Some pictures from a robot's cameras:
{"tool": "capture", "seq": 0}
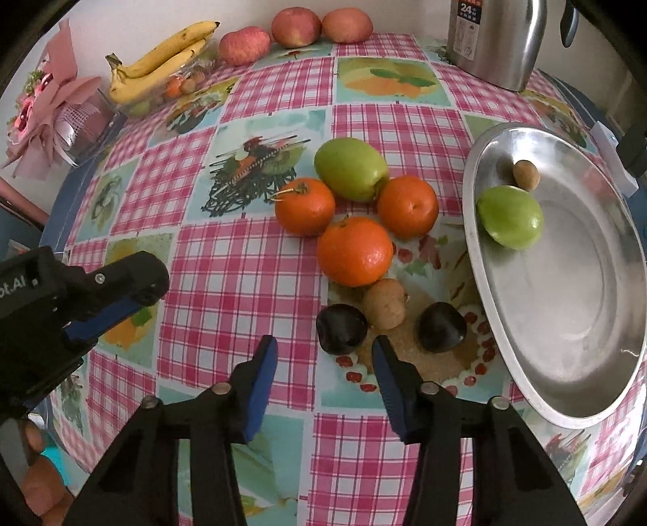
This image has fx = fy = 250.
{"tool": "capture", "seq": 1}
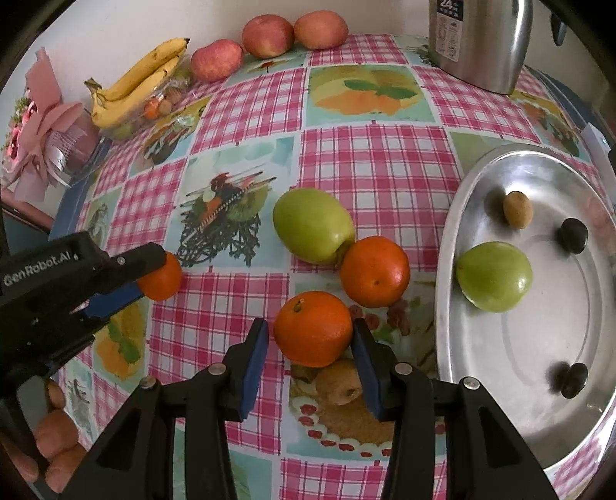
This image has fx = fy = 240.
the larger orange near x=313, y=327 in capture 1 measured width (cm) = 3.7
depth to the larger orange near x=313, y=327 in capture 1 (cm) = 10.3
